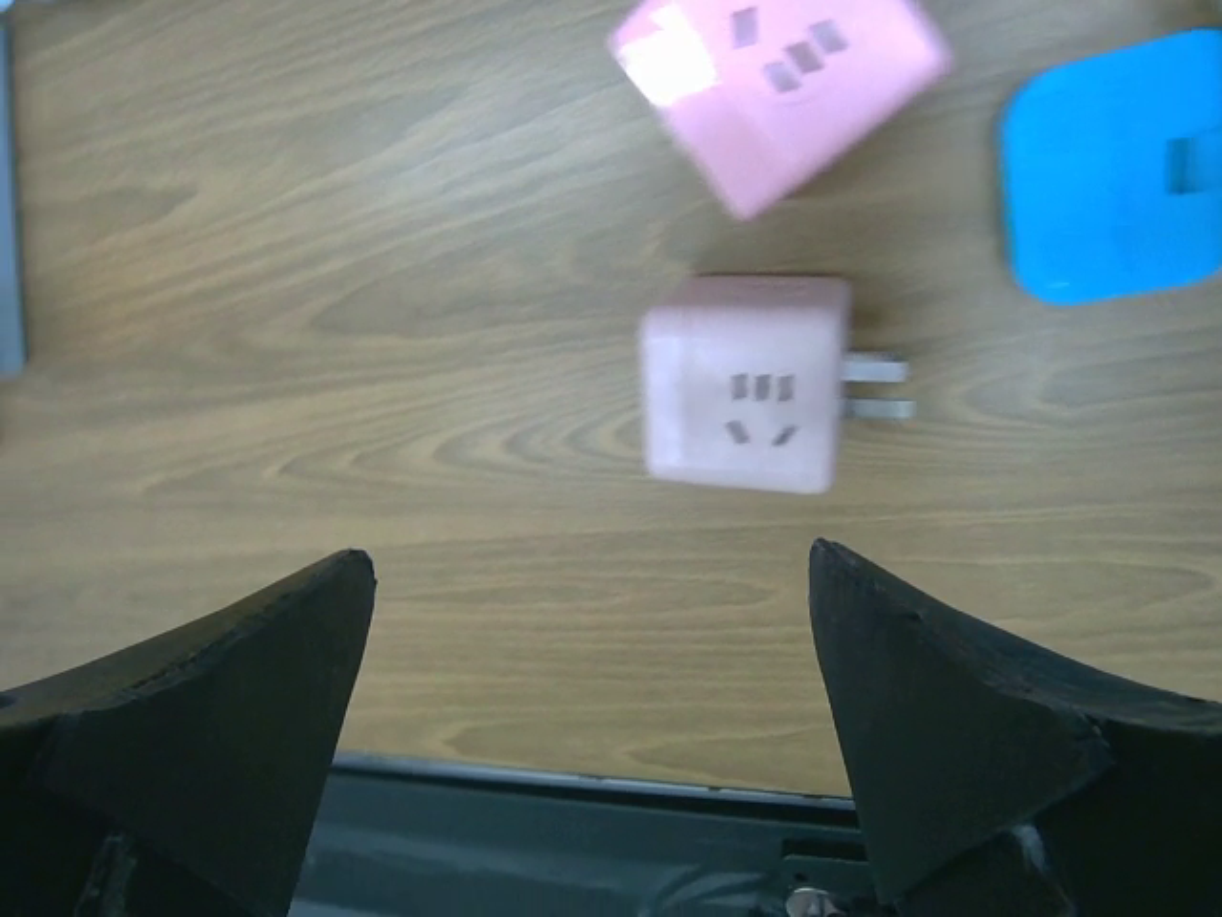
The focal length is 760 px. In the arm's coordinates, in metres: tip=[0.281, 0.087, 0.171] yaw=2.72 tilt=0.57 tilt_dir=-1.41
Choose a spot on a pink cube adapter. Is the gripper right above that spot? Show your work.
Pink cube adapter: pixel (749, 367)
Where the gripper would land: (693, 422)
Gap right in the picture ≈ 0.016 m
Gap up in the picture ≈ 0.018 m
Picture right, in the arm's axes = (cos(yaw), sin(yaw)) = (cos(2.72), sin(2.72)) = (-0.912, 0.409)
Picture up, in the arm's axes = (-sin(yaw), cos(yaw)) = (-0.409, -0.912)
Move = gap right · picture right + gap up · picture up = 0.016 · (-0.912, 0.409) + 0.018 · (-0.409, -0.912) = (-0.022, -0.010) m
Goal = tip + move = (0.281, 0.087) + (-0.022, -0.010) = (0.259, 0.077) m
Length of the move = √((-0.022)² + (-0.010)²) = 0.024 m
Lined up (within 0.02 m)? 0.024 ≥ 0.02, so no
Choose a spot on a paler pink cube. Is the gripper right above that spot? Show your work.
Paler pink cube: pixel (766, 86)
Where the gripper would land: (693, 422)
Gap right in the picture ≈ 0.018 m
Gap up in the picture ≈ 0.088 m
Picture right, in the arm's axes = (cos(yaw), sin(yaw)) = (cos(2.72), sin(2.72)) = (-0.912, 0.409)
Picture up, in the arm's axes = (-sin(yaw), cos(yaw)) = (-0.409, -0.912)
Move = gap right · picture right + gap up · picture up = 0.018 · (-0.912, 0.409) + 0.088 · (-0.409, -0.912) = (-0.052, -0.073) m
Goal = tip + move = (0.281, 0.087) + (-0.052, -0.073) = (0.229, 0.014) m
Length of the move = √((-0.052)² + (-0.073)²) = 0.090 m
Lined up (within 0.02 m)? 0.090 ≥ 0.02, so no
